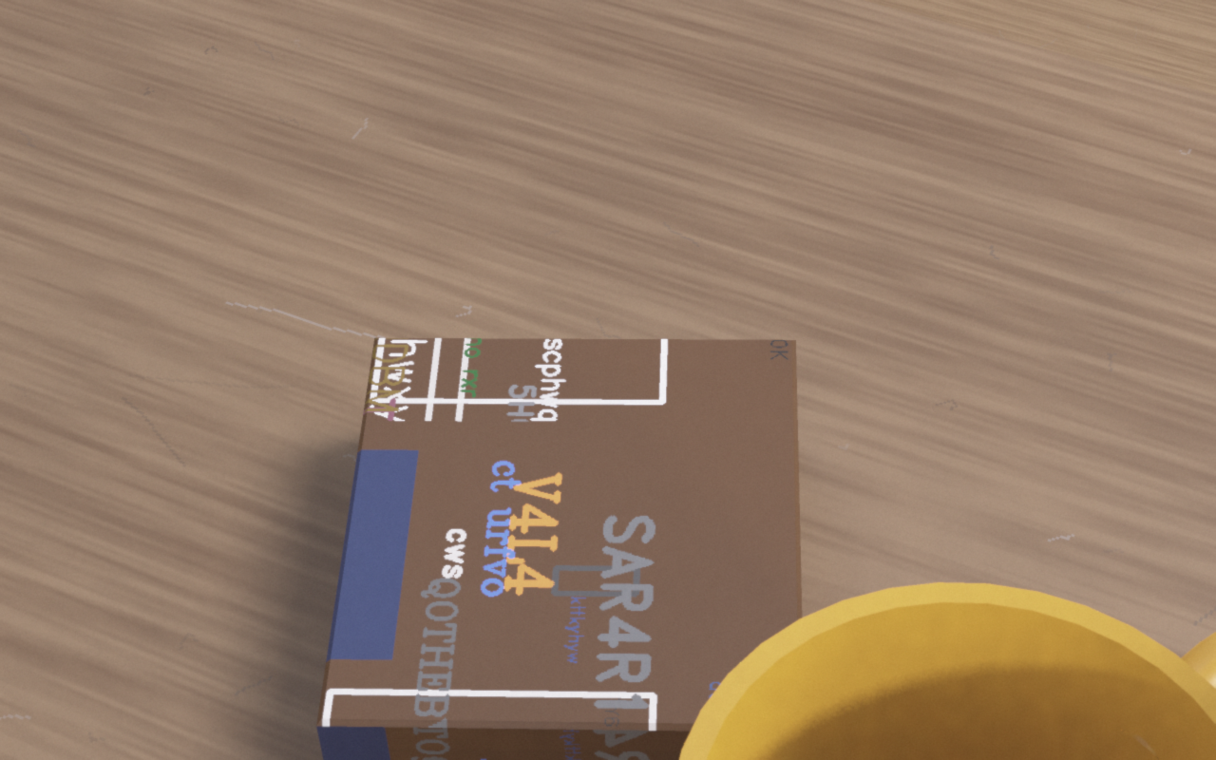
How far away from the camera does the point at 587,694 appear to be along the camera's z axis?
14.08 inches

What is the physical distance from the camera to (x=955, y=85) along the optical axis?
49.4 centimetres

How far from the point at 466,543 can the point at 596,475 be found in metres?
0.03

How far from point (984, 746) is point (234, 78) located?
0.26 meters

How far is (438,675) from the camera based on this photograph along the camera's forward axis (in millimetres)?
361

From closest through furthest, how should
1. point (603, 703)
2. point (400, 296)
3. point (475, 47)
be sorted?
point (603, 703)
point (400, 296)
point (475, 47)

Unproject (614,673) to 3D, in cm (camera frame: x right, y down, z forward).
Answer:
(0.1, 4.5, 36.0)

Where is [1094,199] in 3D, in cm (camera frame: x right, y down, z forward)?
(9.6, -3.6, 46.8)

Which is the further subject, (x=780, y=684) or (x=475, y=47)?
(x=475, y=47)

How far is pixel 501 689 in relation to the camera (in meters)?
0.36

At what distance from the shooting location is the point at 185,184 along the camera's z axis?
48.0 centimetres

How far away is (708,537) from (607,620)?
23mm

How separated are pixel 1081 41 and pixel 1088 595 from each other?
3.821ft

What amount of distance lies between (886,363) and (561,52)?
112 millimetres

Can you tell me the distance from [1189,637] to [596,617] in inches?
4.00

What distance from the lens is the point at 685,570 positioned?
14.71 inches

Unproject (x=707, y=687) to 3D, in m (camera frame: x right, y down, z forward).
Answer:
(0.015, 0.046, 0.358)

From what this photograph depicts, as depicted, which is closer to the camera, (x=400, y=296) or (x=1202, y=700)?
(x=1202, y=700)

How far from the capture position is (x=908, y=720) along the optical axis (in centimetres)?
29.7

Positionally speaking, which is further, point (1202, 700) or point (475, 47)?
point (475, 47)

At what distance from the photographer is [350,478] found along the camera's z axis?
42.3 cm

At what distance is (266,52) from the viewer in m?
0.51

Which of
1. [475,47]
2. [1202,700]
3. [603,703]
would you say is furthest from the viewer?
[475,47]
